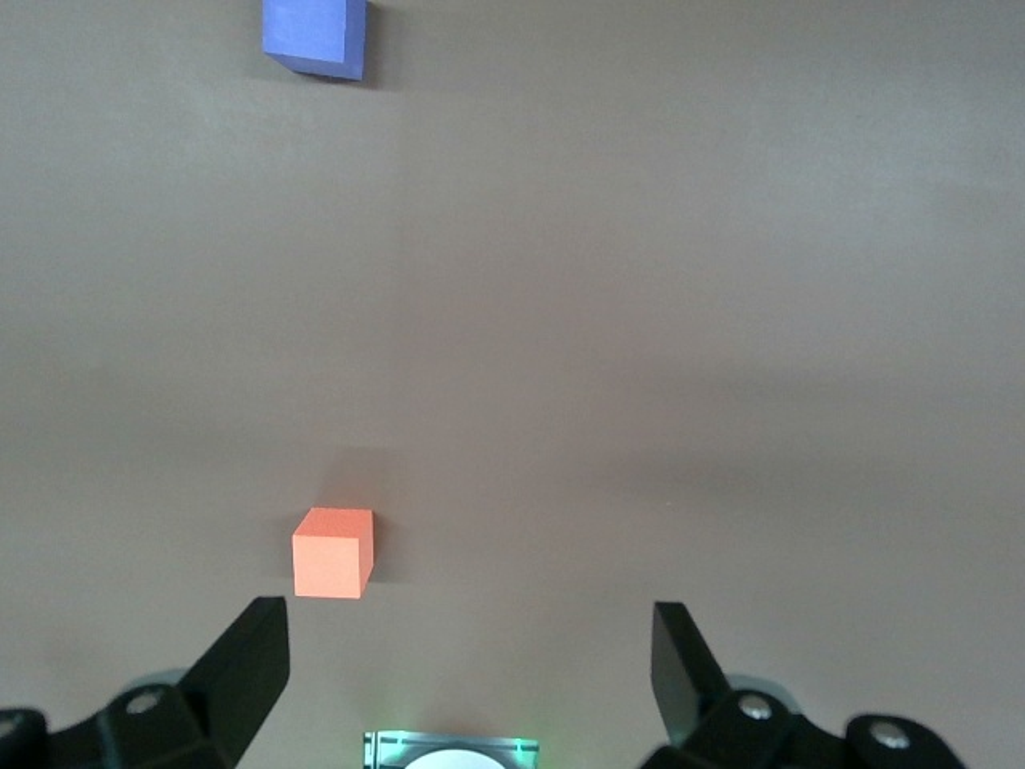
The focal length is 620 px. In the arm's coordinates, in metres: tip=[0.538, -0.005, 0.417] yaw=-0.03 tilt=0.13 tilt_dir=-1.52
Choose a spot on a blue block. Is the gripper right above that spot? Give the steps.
Blue block: at (314, 36)
Going straight down, the gripper lands at: (495, 342)
Gap right in the image ≈ -0.127 m
Gap up in the image ≈ 0.238 m
Image right, in the arm's axes = (cos(yaw), sin(yaw)) = (cos(-0.03), sin(-0.03)) = (1.000, -0.030)
Image up, in the arm's axes = (-sin(yaw), cos(yaw)) = (0.030, 1.000)
Move = gap right × image right + gap up × image up = -0.127 × (1.000, -0.030) + 0.238 × (0.030, 1.000) = (-0.120, 0.242) m
Goal = tip + move = (0.538, -0.005) + (-0.120, 0.242) = (0.418, 0.237) m
Distance to move = √((-0.120)² + 0.242²) = 0.270 m
Lined up (within 0.02 m)? 0.270 ≥ 0.02, so no
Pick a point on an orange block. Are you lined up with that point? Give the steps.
Orange block: at (332, 540)
Going straight down, the gripper lands at: (495, 342)
Gap right in the image ≈ -0.149 m
Gap up in the image ≈ -0.171 m
Image right, in the arm's axes = (cos(yaw), sin(yaw)) = (cos(-0.03), sin(-0.03)) = (1.000, -0.030)
Image up, in the arm's axes = (-sin(yaw), cos(yaw)) = (0.030, 1.000)
Move = gap right × image right + gap up × image up = -0.149 × (1.000, -0.030) + (-0.171) × (0.030, 1.000) = (-0.154, -0.167) m
Goal = tip + move = (0.538, -0.005) + (-0.154, -0.167) = (0.384, -0.172) m
Distance to move = √((-0.154)² + (-0.167)²) = 0.227 m
Lined up (within 0.02 m)? 0.227 ≥ 0.02, so no
